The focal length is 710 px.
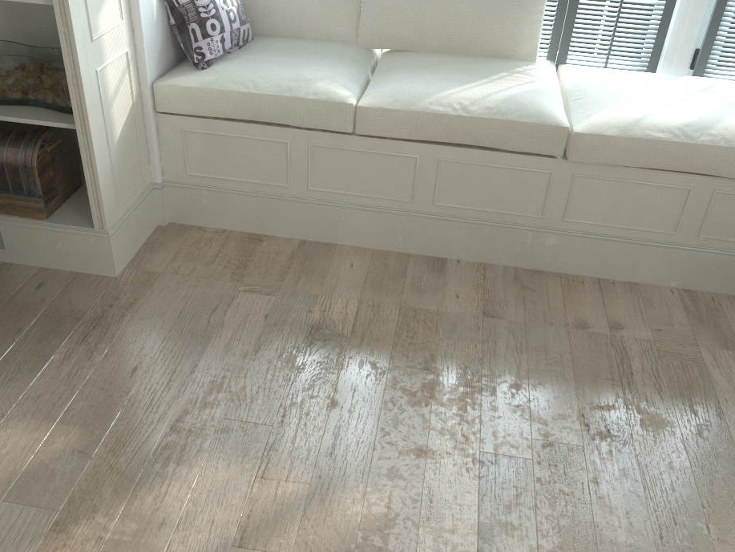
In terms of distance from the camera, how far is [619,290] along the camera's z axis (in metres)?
2.79

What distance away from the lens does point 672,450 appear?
6.95 ft

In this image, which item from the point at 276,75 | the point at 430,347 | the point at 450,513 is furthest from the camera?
the point at 276,75

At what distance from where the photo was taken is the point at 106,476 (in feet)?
6.30

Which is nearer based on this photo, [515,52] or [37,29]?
[37,29]

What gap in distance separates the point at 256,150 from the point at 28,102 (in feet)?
2.69

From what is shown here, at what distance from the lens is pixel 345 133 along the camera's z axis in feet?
8.82

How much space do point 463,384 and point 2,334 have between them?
1.54m

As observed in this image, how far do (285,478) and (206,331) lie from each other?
0.69 m

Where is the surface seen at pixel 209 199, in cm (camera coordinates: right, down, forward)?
(-65, -32, 293)

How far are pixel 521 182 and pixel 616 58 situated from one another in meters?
0.89

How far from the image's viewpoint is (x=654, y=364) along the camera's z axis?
2434 mm

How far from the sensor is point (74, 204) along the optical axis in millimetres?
2700

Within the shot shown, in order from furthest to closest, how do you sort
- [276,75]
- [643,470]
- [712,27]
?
[712,27] → [276,75] → [643,470]

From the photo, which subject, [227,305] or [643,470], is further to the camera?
[227,305]

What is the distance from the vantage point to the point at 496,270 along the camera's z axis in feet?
9.38

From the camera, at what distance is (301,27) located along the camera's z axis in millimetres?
3074

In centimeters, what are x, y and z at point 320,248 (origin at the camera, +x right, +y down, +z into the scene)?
(-19, -11, 292)

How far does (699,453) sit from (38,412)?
1953mm

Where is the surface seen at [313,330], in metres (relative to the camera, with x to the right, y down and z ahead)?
(-0.19, 0.19, 2.48)

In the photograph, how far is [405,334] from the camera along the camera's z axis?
8.16 feet

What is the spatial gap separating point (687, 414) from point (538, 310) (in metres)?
0.63

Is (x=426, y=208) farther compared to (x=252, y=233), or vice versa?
(x=252, y=233)
